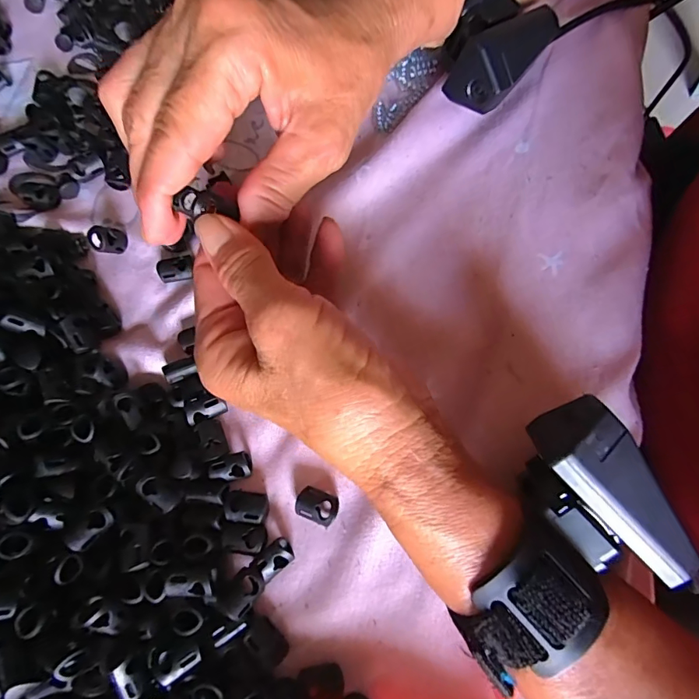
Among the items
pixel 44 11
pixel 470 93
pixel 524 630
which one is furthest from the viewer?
pixel 44 11

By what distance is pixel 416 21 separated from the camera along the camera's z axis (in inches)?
7.91

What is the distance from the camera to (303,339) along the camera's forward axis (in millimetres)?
148

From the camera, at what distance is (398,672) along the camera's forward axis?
0.198 m

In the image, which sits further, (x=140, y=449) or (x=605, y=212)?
(x=605, y=212)

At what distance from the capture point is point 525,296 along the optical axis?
23.7cm

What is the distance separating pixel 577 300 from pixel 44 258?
28.4cm

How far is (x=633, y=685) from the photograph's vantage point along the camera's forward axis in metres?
0.144

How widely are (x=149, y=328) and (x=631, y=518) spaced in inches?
9.44

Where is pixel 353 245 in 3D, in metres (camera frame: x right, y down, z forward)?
(0.002, -0.059, 0.251)

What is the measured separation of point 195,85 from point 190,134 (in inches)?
0.63

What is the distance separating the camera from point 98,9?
0.943 ft

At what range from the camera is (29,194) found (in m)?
0.260

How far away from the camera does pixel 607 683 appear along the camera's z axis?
0.472ft

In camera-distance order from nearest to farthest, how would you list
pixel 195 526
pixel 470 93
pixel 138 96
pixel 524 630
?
1. pixel 524 630
2. pixel 138 96
3. pixel 195 526
4. pixel 470 93

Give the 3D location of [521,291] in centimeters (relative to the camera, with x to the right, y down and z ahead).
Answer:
(9.2, -3.1, 23.7)

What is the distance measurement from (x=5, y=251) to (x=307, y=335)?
21.4 cm

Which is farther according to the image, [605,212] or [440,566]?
[605,212]

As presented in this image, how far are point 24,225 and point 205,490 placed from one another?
7.48 inches

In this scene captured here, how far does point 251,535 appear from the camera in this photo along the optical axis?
210 millimetres

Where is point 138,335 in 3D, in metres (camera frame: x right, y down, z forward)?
(-0.115, -0.008, 0.242)

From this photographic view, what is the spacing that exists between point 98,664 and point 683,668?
22.2 centimetres

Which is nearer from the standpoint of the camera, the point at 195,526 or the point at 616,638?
the point at 616,638
